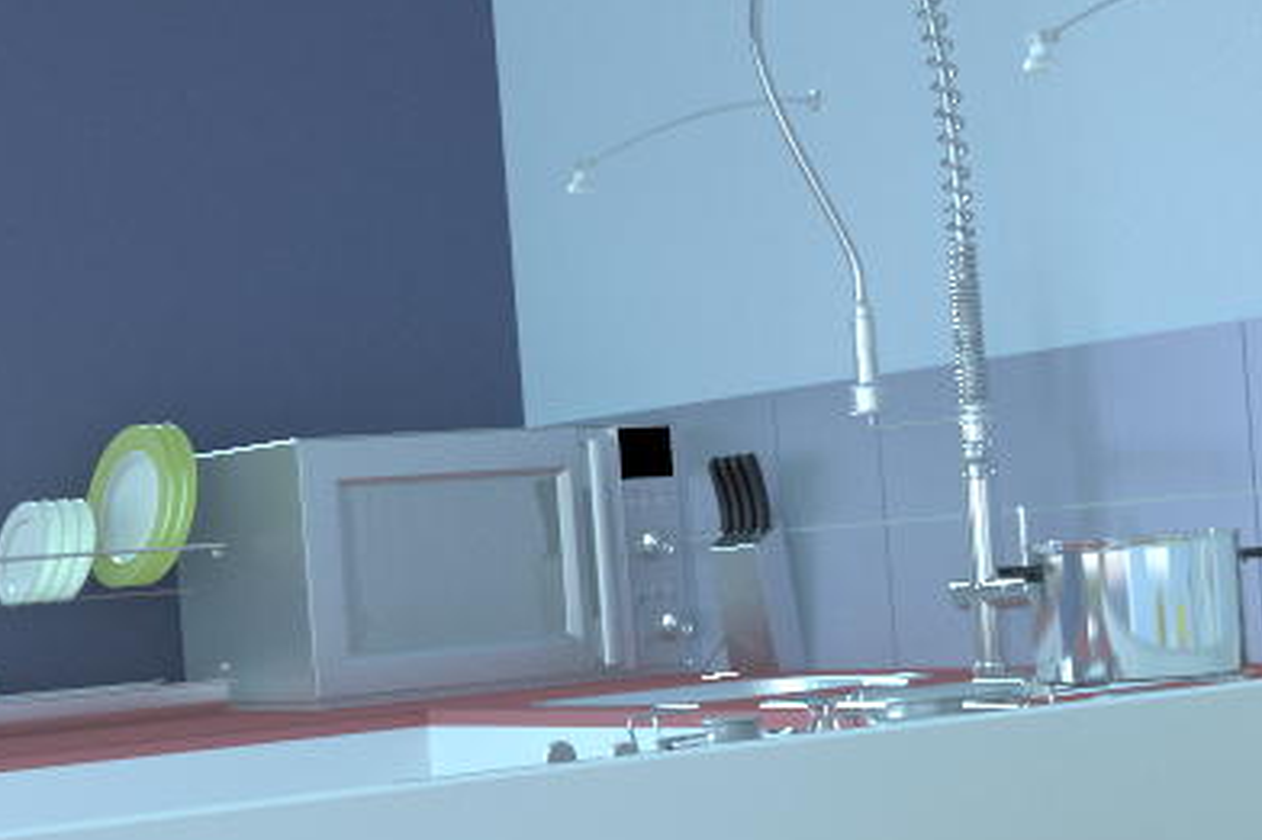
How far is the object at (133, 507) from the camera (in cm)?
380.3
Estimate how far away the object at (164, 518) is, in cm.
381.4
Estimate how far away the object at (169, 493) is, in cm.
382.6
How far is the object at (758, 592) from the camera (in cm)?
375.1
